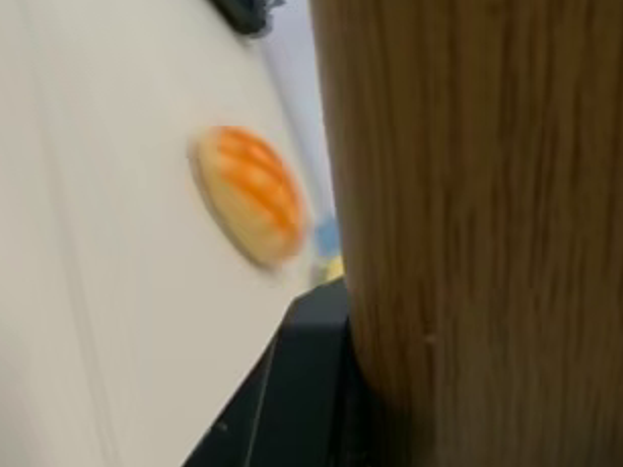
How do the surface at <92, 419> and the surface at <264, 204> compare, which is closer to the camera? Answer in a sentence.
Between the surface at <92, 419> and the surface at <264, 204>, the lens is nearest to the surface at <92, 419>.
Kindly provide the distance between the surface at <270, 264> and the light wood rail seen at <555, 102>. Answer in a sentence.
As the crow flies, the surface at <270, 264> to the light wood rail seen at <555, 102> is 45cm.
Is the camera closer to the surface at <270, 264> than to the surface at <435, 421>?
no
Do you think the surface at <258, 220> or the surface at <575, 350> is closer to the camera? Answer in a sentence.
Between the surface at <575, 350> and the surface at <258, 220>, the nearer to the camera turns out to be the surface at <575, 350>.
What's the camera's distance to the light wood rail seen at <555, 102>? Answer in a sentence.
The distance from the camera to the light wood rail seen at <555, 102> comes out to 5cm.
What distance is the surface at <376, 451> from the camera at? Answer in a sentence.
The estimated depth of the surface at <376, 451> from the camera is 8cm.
